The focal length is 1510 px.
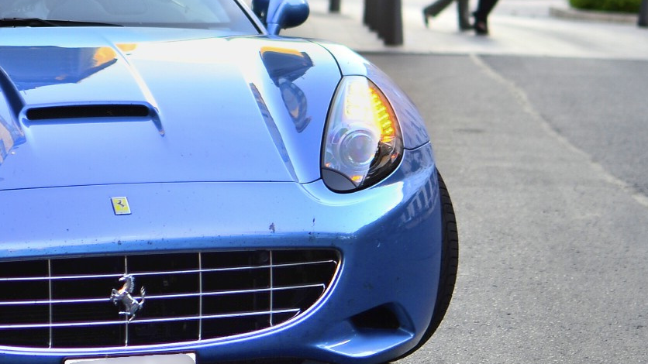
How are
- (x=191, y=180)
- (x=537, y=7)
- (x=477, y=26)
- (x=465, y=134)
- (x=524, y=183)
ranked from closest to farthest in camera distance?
(x=191, y=180)
(x=524, y=183)
(x=465, y=134)
(x=477, y=26)
(x=537, y=7)

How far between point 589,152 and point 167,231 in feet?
19.2

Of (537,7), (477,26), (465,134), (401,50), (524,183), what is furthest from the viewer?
(537,7)

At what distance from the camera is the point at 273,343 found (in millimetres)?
3324

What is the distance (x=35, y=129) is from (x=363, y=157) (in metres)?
0.78

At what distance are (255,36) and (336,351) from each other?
1312 millimetres

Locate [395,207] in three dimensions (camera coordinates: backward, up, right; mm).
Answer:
(-3514, -60, 165)

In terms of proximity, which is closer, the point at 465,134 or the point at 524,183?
the point at 524,183

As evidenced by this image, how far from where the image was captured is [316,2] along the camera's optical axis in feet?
87.5

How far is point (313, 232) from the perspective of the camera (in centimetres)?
333

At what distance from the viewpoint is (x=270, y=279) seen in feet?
10.9

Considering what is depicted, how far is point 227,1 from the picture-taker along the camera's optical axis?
4.67 m

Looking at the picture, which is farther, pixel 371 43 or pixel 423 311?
pixel 371 43

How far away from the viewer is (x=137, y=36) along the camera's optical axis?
4214 millimetres

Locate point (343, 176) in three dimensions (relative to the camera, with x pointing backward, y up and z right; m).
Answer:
(-3.54, 0.01, 0.05)

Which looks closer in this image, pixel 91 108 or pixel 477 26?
pixel 91 108

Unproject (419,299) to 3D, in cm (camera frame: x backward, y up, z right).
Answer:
(-361, -28, 23)

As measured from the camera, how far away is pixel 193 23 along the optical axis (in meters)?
4.49

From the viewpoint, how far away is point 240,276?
330 cm

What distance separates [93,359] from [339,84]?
42.4 inches

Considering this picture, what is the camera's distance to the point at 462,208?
6710 millimetres

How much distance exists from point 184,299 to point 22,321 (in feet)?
1.14

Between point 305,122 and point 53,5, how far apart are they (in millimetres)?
1164
